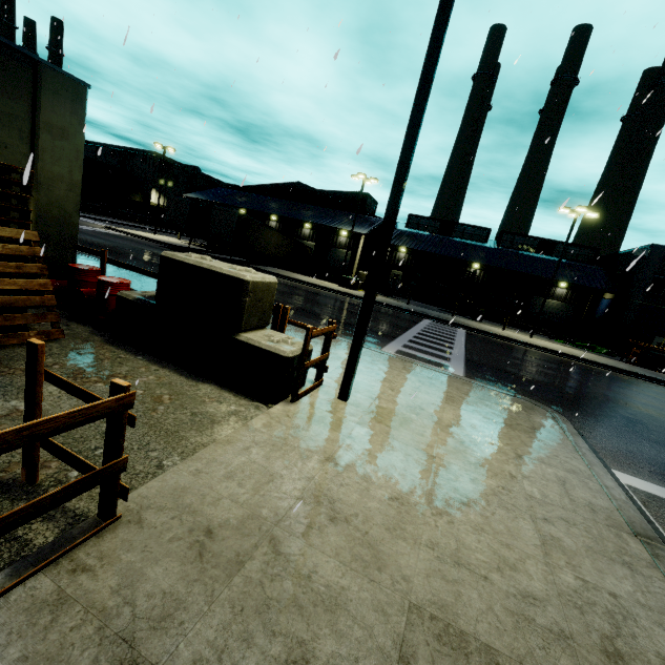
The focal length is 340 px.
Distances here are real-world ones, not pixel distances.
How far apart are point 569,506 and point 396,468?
2396 millimetres

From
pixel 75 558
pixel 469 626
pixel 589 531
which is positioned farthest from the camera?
pixel 589 531

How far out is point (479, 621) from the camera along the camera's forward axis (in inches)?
103

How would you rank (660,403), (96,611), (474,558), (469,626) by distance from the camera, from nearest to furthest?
(96,611) → (469,626) → (474,558) → (660,403)

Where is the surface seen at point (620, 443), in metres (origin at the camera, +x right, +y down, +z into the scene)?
(7.03, 2.72, 8.17)

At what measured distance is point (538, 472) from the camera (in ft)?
17.1

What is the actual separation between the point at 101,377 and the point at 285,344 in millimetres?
2845

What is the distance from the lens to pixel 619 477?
6.33 m

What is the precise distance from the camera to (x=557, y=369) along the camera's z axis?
16660 mm

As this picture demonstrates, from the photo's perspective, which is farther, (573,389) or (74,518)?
(573,389)

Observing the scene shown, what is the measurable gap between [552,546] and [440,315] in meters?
24.4

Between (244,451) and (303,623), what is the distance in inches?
78.1

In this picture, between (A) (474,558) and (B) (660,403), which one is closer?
(A) (474,558)

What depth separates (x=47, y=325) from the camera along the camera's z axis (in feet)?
21.9

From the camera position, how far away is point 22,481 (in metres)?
3.05

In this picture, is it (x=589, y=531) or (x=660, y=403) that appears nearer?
(x=589, y=531)

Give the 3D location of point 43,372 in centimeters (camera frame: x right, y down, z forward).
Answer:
(-244, 34, 285)

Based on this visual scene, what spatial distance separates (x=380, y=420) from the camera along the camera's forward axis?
18.6 feet

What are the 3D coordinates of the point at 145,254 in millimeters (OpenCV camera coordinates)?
(-12336, -5124, 22259)

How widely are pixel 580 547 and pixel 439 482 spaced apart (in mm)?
1573

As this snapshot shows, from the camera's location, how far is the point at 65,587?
7.16ft

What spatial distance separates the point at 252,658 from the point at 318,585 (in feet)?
2.19

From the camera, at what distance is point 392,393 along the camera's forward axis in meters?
7.08
